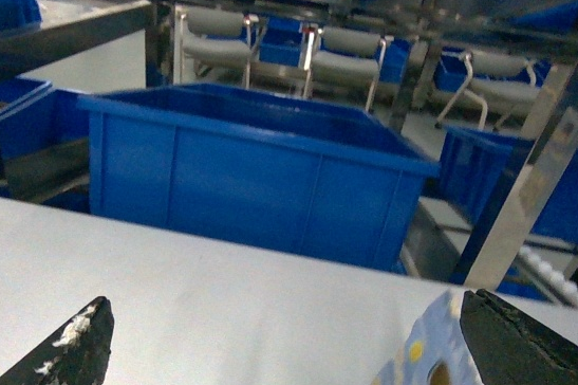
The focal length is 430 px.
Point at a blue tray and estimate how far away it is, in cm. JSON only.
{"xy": [298, 157], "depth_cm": 54.3}
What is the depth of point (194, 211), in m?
0.595
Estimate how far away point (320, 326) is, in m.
0.425
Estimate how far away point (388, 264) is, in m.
0.582
